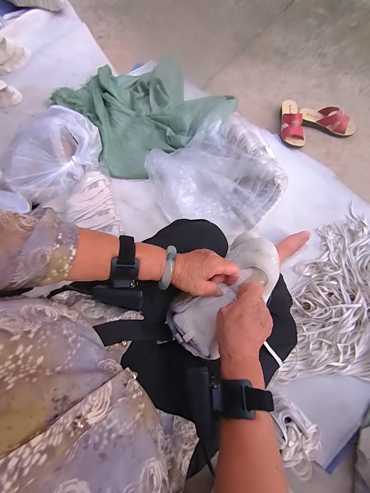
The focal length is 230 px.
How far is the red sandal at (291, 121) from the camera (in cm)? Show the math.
Endpoints: (288, 100), (293, 147)
Real span ≈ 19.7 cm
Span in pixels = √((293 - 288)² + (147 - 100)²) = 47 px
Depth = focal length · real span / span in pixels = 230 · 19.7 / 47 = 96.4 cm
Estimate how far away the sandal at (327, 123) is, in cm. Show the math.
Endpoints: (301, 109), (354, 132)
Real span ≈ 24.0 cm
Span in pixels = √((354 - 301)² + (132 - 109)²) = 58 px
Depth = focal length · real span / span in pixels = 230 · 24.0 / 58 = 95.2 cm
